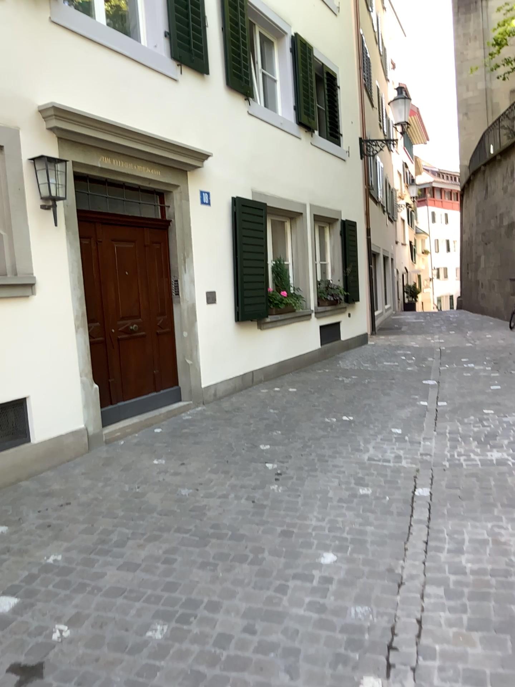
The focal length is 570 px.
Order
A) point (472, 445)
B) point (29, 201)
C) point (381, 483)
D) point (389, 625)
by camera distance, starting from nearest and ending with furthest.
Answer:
point (389, 625) < point (381, 483) < point (29, 201) < point (472, 445)

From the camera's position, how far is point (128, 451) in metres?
4.79

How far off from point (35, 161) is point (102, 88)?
3.12ft

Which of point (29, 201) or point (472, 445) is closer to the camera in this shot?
point (29, 201)

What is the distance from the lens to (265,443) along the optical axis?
194 inches

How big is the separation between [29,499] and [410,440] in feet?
9.95

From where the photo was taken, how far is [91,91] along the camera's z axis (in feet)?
15.5

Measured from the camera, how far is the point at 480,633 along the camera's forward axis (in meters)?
2.31

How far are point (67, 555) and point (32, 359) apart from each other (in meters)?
1.82

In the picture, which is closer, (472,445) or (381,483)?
(381,483)

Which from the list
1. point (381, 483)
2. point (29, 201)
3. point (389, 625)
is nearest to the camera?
point (389, 625)

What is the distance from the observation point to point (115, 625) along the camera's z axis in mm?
2457

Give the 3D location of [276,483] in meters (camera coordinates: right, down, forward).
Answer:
(0.13, 1.00, 4.03)

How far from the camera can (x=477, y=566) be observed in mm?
2814

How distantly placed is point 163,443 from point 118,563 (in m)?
2.04

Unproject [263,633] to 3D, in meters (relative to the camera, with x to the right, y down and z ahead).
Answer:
(0.02, 1.21, 2.38)

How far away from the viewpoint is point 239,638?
2.35 metres

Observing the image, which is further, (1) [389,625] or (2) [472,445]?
(2) [472,445]

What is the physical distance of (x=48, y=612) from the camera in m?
2.58

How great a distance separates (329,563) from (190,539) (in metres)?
0.80

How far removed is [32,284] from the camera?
4355mm

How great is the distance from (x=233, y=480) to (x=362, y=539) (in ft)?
3.95

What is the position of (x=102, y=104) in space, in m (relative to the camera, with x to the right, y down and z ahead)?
(-1.32, -1.99, 4.80)
